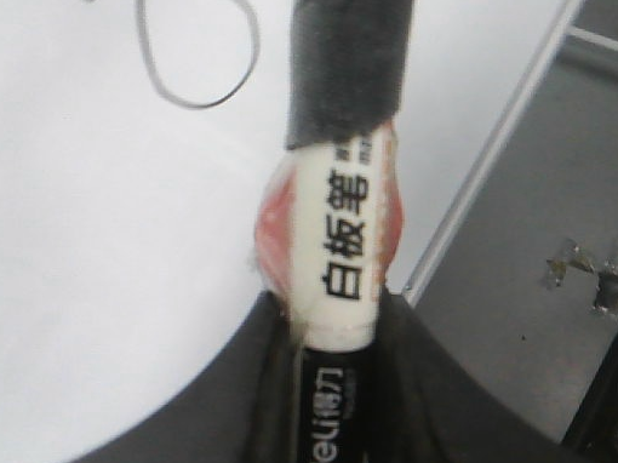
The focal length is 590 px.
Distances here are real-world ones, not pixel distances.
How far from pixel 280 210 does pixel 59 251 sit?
0.667 ft

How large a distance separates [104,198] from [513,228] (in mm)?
1004

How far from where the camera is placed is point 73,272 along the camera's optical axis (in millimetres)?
286

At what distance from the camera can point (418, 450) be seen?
7.4 centimetres

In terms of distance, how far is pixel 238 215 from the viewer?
1.073ft

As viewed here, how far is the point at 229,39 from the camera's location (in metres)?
0.30

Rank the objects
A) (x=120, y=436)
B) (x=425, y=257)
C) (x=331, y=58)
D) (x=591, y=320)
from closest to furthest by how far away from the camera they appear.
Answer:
(x=120, y=436) < (x=331, y=58) < (x=425, y=257) < (x=591, y=320)

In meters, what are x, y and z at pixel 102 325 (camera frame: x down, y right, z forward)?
(0.046, -0.101, 0.300)

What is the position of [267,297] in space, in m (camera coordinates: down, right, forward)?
(0.013, -0.008, 0.122)

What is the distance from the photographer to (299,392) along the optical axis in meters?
0.11

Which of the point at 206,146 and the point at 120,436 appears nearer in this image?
the point at 120,436

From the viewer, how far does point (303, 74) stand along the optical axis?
9.7 cm

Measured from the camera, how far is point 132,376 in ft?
1.03

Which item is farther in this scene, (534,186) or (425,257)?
(534,186)

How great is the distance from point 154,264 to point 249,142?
8.0 centimetres

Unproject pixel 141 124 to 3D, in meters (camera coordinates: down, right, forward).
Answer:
(-0.052, -0.080, 0.287)

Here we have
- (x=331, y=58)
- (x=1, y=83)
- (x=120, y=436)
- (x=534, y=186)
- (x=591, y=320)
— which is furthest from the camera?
(x=534, y=186)

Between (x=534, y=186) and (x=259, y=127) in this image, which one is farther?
(x=534, y=186)

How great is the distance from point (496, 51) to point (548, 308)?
80.9 centimetres

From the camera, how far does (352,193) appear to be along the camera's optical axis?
3.90 inches

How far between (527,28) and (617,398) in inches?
27.73

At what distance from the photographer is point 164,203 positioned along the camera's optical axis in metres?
0.30
